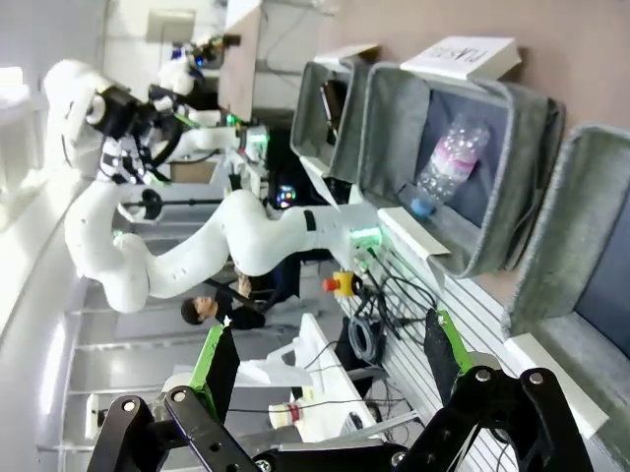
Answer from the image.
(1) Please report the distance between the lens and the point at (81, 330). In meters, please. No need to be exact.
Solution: 3.02
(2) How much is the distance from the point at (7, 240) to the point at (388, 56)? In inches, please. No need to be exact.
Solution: 102
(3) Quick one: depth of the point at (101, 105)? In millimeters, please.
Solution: 415
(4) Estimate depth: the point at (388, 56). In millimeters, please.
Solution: 610
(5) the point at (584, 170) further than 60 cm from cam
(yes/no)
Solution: no
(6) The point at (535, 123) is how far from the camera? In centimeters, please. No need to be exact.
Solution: 30
